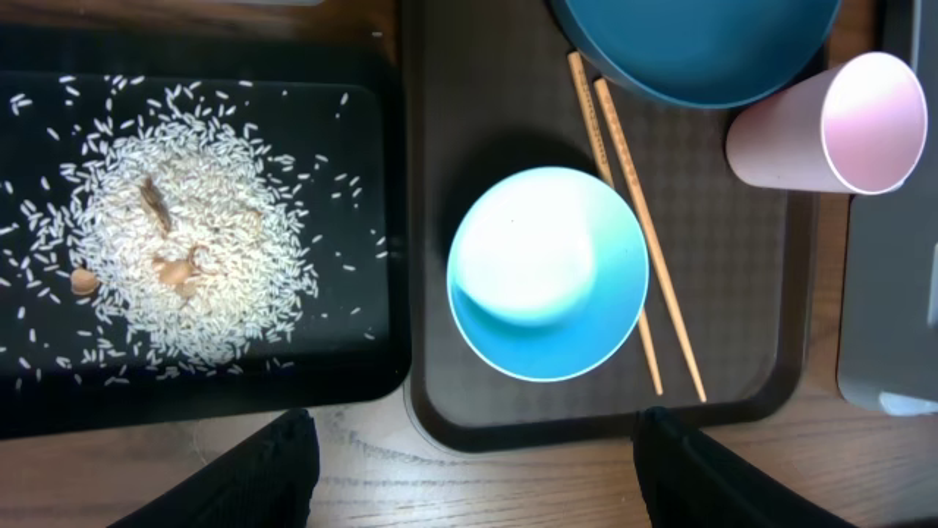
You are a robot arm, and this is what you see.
Depth-wise, along the approach, the bowl near column 548, row 251 lies in front of the fingers by 0.212m.
The sideways correction needed to align the end effector with the bowl near column 548, row 251 is 0.050m to the right.
The forward offset of the black tray near column 349, row 368 from the gripper's fingertips along the approach axis is 0.161m.
